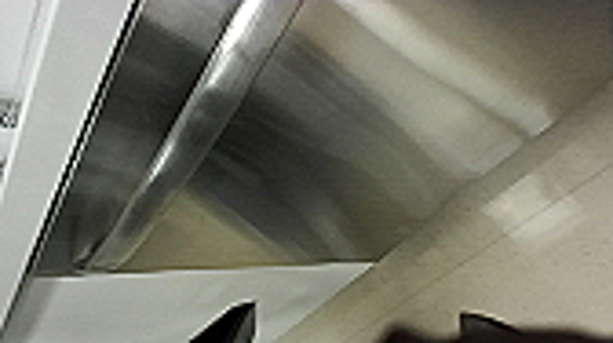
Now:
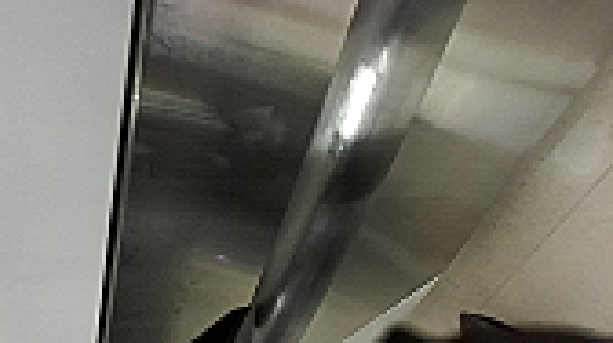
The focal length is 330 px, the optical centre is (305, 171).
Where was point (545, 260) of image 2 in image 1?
[462, 277]
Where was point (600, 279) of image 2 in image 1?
[498, 302]
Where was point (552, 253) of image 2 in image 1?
[470, 272]
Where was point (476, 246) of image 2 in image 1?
[412, 250]
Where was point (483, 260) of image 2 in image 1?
[413, 264]
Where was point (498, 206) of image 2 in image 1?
[441, 220]
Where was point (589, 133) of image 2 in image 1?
[532, 179]
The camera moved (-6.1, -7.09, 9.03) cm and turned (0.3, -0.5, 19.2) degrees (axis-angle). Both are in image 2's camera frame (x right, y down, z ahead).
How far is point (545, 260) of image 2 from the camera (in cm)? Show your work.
Match in image 1: (462, 277)
Lens distortion: small
With the camera's turn undone = (462, 277) rotated by (-0.3, 0.5, -19.2) degrees = (492, 221)
Parallax in x = 492 - 545 = -53 px
Pixels from centre = 492 - 305 = 187 px
Depth = (focal length * move right - pixels from centre * move ahead) / parallax = (330 * (-6.1) - 187 * 9.03) / (-53) = (-2013 - 1688.61) / (-53) = -3701.61 / (-53) = 69.8 cm
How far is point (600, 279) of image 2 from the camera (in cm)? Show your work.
Match in image 1: (498, 302)
Lens distortion: small
With the camera's turn undone = (498, 302) rotated by (-0.3, 0.5, -19.2) degrees = (535, 233)
Parallax in x = 535 - 600 = -65 px
Pixels from centre = 535 - 305 = 230 px
Depth = (focal length * move right - pixels from centre * move ahead) / parallax = (330 * (-6.1) - 230 * 9.03) / (-65) = (-2013 - 2076.9) / (-65) = -4089.9 / (-65) = 62.9 cm
